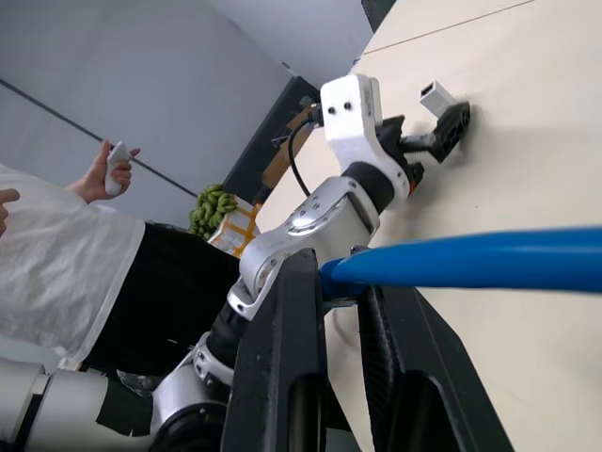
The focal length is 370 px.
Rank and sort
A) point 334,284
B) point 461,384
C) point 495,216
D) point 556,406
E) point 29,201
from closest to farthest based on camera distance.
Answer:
1. point 461,384
2. point 334,284
3. point 556,406
4. point 495,216
5. point 29,201

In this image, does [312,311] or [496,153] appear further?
[496,153]

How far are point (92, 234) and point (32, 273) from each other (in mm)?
141

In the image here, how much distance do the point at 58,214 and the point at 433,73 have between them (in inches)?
32.11

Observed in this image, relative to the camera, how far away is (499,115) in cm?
29.8

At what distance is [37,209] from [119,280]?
23.4 cm

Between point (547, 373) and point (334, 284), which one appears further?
point (547, 373)

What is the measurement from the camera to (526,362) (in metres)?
0.190

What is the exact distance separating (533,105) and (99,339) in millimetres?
923

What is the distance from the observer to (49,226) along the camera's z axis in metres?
0.815

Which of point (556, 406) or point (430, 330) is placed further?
point (556, 406)

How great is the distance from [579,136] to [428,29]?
1.086ft

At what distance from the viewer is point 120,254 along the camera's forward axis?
0.874 meters

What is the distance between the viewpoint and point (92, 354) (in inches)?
33.68

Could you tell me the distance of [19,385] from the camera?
0.278m

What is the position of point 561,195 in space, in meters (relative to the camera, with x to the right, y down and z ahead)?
(0.158, -0.018, 0.219)

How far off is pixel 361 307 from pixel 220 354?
0.802 feet

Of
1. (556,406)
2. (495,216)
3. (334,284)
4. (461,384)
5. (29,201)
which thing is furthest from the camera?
(29,201)

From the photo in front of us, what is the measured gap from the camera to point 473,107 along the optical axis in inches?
13.00

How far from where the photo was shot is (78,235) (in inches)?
33.09

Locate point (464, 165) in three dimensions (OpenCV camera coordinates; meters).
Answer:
(0.137, -0.049, 0.303)

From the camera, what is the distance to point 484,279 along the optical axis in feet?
0.159

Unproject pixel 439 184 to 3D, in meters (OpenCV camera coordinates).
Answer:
(0.122, -0.035, 0.317)
